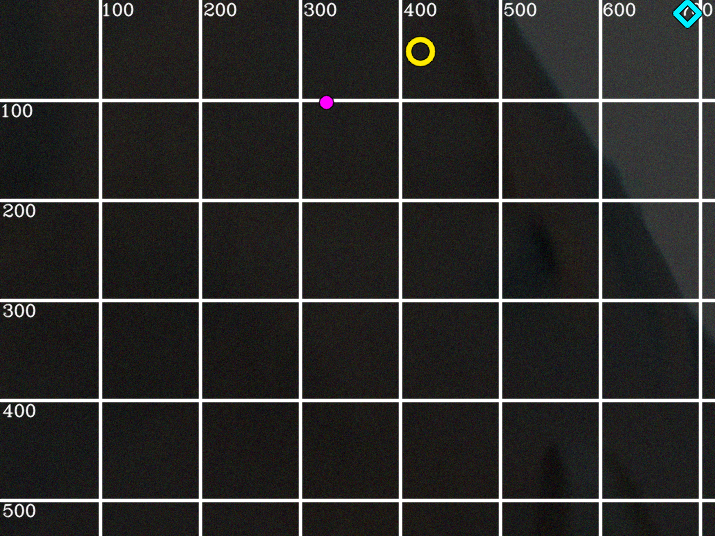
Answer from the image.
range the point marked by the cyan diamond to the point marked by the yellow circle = 0.064 meters
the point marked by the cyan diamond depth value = 0.237 meters
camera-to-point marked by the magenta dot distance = 0.257 meters
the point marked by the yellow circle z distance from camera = 0.255 meters
